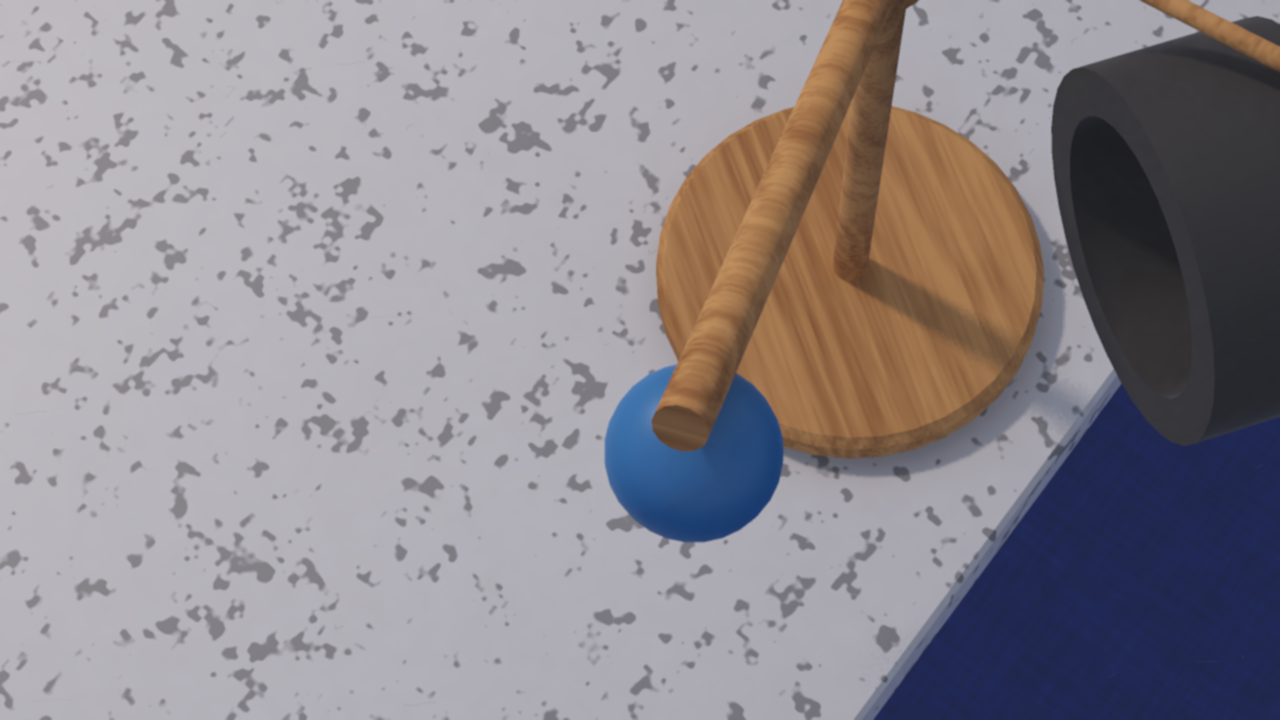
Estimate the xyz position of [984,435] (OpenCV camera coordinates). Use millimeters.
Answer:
(115, 25, 852)

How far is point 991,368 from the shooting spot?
2.777 ft

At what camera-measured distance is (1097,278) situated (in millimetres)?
695

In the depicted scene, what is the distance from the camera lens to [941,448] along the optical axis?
2.789 feet

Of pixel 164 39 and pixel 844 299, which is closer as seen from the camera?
pixel 844 299

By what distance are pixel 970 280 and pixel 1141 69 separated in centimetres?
23.0

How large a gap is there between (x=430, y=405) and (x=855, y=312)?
14.6 cm

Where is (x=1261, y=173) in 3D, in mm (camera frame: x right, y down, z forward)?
(149, -45, 611)

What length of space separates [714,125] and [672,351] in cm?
8.9

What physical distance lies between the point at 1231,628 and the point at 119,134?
2.643ft

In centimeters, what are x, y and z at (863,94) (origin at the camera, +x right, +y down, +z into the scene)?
(6.5, -7.8, 74.7)

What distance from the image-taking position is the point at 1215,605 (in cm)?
147.4

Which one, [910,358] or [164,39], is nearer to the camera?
[910,358]

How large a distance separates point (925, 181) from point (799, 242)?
0.049m

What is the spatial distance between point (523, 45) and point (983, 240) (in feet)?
0.595

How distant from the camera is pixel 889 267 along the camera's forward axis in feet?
2.828

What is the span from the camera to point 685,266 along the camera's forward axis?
2.833ft

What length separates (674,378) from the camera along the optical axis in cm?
53.5

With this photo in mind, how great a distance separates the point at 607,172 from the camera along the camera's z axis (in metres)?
0.894

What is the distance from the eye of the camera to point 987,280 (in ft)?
2.820
